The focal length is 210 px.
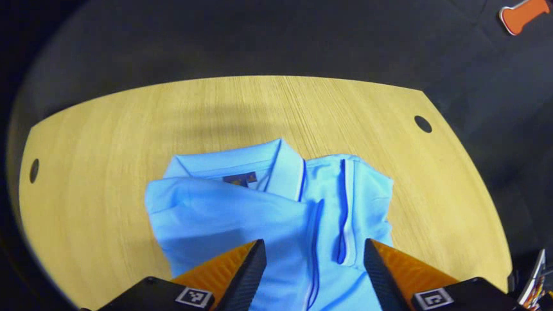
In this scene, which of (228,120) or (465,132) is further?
(465,132)

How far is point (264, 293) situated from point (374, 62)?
472mm

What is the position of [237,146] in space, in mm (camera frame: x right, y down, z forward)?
(-52, -13, 270)

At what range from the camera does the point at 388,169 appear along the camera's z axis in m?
0.287

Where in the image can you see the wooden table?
(99, 159)

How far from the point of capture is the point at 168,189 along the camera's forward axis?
0.193 meters

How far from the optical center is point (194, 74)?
320 mm

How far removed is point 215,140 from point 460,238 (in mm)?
449

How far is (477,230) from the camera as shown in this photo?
0.235 metres

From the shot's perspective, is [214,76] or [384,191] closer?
[384,191]

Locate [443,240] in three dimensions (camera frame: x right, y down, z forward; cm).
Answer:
(26.3, 15.9, 22.3)

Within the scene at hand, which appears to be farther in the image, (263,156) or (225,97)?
(225,97)

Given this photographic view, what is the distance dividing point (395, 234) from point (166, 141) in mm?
347

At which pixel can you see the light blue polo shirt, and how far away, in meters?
(266, 230), 0.205 meters

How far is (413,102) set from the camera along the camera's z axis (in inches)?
16.79

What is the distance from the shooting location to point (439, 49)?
279 mm

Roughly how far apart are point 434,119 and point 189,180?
1.821 feet

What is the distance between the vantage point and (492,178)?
32.5 centimetres

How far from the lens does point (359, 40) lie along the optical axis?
28.7 cm
